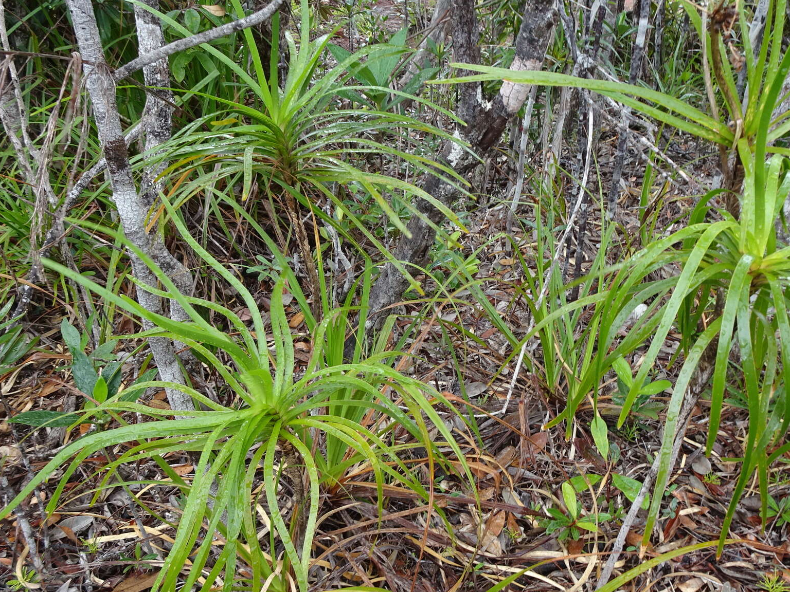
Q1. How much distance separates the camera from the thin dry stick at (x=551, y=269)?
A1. 1121mm.

